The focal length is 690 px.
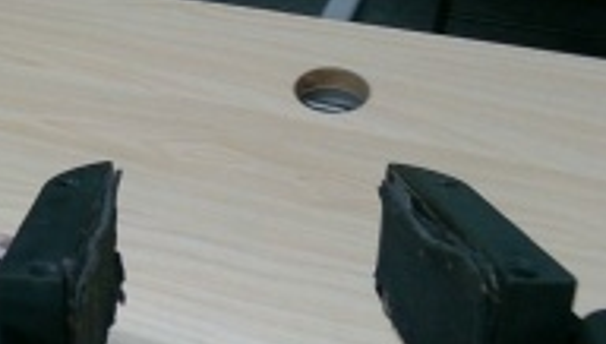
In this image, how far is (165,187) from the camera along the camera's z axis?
39.0 centimetres

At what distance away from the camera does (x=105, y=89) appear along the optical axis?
0.453 m

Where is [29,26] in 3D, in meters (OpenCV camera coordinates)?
(-0.211, -0.113, 0.506)

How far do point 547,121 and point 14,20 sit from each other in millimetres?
389

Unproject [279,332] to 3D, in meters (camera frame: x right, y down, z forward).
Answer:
(-0.012, 0.076, 0.327)

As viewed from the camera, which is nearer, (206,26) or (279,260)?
(279,260)

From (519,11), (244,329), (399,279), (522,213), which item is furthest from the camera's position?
(519,11)

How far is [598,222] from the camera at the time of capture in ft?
1.273

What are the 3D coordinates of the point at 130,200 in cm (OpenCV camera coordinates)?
(-9.8, 1.6, 38.2)

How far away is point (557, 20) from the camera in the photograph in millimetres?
1684

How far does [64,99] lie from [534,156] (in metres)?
0.295

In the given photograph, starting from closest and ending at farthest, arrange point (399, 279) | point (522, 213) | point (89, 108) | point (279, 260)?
point (399, 279) → point (279, 260) → point (522, 213) → point (89, 108)

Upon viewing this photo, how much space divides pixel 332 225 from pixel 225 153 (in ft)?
0.274

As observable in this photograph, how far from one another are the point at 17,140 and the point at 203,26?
0.558ft

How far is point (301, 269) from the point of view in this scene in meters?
0.354

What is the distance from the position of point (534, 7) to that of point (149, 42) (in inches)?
55.69

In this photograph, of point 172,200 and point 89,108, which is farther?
point 89,108

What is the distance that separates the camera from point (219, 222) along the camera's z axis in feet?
1.228

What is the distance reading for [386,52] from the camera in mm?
496

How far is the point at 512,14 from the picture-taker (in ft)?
5.584

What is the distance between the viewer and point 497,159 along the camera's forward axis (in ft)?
1.376

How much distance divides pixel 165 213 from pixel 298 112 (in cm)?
11.7
